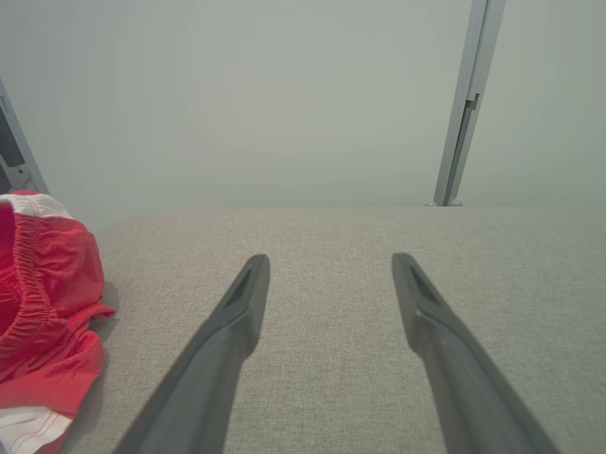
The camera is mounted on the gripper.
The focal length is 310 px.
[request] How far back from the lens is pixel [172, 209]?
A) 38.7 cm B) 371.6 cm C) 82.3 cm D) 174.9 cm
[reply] C
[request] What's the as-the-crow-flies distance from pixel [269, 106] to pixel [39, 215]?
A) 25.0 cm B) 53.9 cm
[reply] B
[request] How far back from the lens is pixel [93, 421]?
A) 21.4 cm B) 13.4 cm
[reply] A
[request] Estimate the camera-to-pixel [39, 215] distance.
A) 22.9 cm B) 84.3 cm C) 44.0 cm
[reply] A
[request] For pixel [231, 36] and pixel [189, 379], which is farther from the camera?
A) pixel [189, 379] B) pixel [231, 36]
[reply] B
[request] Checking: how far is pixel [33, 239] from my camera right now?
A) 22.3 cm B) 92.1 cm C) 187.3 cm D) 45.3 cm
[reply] A
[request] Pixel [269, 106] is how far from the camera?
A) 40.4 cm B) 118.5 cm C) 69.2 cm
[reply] C
